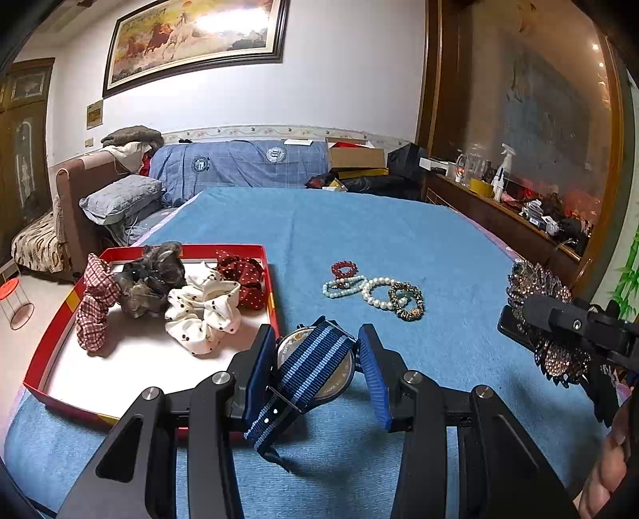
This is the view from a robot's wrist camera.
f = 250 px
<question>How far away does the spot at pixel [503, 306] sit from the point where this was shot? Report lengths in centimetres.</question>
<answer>31.8 cm</answer>
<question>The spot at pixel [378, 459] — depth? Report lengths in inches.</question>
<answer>5.6 in</answer>
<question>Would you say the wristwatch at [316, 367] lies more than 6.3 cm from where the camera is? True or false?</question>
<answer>true</answer>
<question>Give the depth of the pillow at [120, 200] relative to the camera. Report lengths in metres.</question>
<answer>1.128 m</answer>
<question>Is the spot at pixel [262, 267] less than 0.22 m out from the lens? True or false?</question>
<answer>false</answer>
